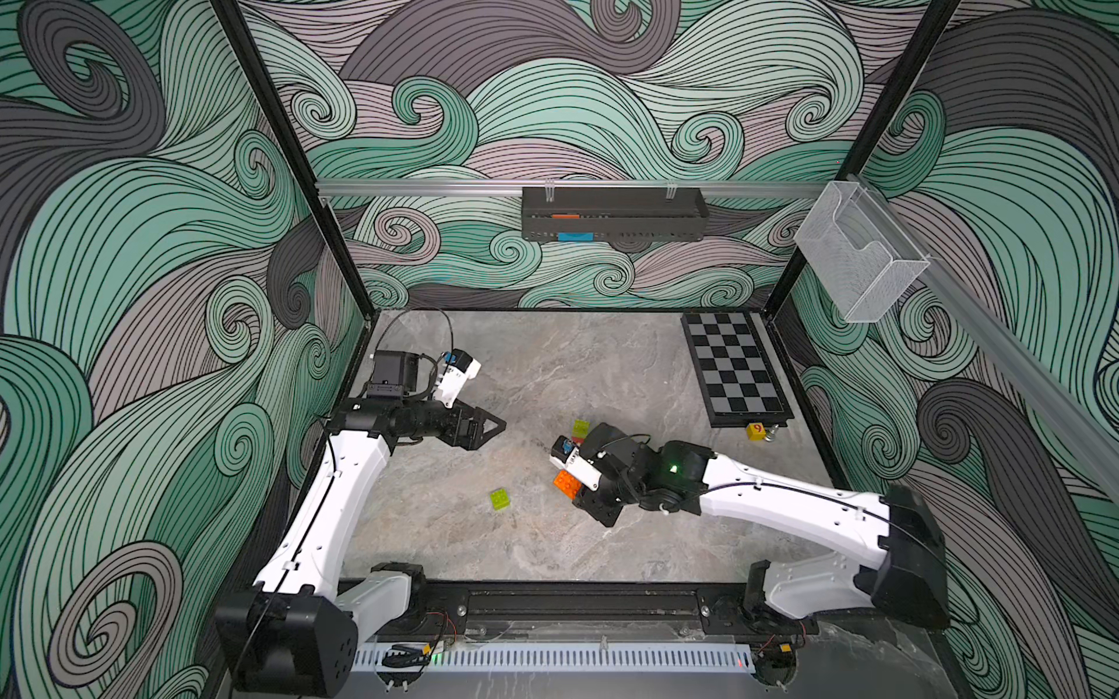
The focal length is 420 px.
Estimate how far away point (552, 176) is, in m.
0.97
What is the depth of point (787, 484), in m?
0.48
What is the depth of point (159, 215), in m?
0.61
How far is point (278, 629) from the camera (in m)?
0.42
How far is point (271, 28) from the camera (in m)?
0.75
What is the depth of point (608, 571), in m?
0.80
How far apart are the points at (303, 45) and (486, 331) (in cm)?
71.7
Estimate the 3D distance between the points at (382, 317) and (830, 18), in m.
1.19
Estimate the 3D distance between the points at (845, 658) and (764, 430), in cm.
41.4
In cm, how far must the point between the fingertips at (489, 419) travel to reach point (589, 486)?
21.6
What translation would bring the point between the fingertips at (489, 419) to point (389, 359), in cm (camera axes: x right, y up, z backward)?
-11.8, 11.2, 15.7
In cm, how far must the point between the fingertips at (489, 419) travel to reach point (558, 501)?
26.2
